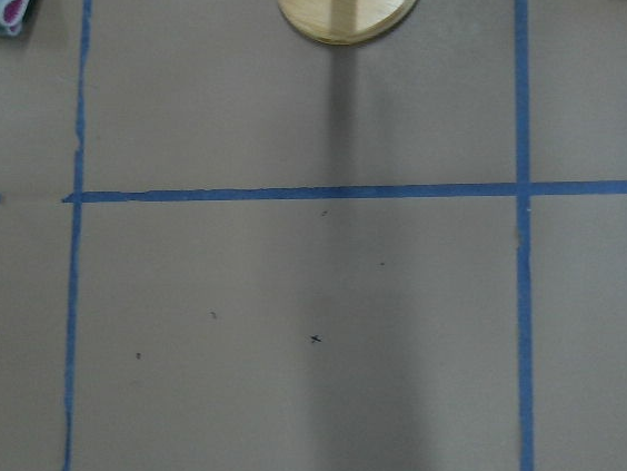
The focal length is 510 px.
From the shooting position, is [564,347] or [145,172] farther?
[145,172]

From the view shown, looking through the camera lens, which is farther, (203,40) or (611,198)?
(203,40)

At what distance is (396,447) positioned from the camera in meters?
0.412

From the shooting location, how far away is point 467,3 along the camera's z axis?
1.400 feet

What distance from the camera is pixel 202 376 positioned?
453 mm

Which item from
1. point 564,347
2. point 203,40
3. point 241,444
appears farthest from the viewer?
point 203,40

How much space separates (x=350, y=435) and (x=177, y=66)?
0.364 metres

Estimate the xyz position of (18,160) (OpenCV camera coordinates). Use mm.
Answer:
(-295, -74, 515)

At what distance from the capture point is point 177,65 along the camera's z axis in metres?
0.483

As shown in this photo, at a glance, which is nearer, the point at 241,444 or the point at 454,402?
the point at 454,402

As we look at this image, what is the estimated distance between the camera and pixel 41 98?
1.687ft

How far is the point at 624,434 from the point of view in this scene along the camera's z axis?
0.377 meters

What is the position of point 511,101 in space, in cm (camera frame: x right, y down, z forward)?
(15.9, -10.7, 41.3)

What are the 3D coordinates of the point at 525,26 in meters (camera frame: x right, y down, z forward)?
(0.170, -0.168, 0.415)

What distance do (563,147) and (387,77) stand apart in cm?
15.2

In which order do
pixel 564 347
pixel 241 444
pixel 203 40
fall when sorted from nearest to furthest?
1. pixel 564 347
2. pixel 241 444
3. pixel 203 40

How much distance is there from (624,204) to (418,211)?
0.153 meters

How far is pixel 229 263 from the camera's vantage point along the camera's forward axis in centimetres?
45.5

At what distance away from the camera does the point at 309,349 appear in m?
0.434

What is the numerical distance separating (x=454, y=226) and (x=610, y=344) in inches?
5.69

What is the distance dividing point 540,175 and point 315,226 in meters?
0.185

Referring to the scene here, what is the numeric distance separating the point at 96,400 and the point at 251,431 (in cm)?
15.3

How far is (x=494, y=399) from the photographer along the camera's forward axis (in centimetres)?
39.8
